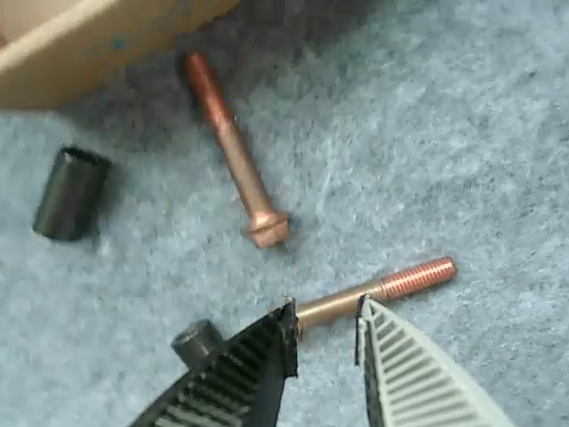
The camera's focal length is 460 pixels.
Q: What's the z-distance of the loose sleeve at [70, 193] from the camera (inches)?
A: 6.6 inches.
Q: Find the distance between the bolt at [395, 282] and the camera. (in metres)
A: 0.181 metres.
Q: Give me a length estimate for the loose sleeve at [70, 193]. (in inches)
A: 1.4 inches.
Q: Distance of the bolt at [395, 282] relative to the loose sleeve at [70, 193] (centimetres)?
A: 12.4 centimetres.
